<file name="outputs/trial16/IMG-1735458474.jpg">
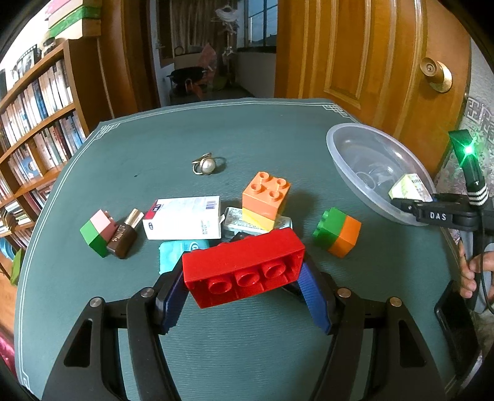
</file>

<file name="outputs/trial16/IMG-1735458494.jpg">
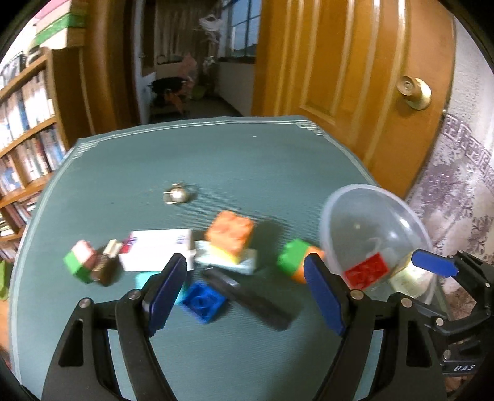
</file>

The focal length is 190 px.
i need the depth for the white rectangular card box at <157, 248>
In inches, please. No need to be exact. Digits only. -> 7
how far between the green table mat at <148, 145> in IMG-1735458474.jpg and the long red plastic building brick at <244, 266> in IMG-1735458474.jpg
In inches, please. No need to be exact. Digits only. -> 13
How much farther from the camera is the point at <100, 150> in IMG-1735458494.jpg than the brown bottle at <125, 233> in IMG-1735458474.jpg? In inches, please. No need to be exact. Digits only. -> 7
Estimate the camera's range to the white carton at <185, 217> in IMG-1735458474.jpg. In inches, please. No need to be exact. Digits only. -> 7
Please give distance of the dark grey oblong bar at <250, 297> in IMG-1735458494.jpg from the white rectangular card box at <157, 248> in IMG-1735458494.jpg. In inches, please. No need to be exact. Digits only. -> 4
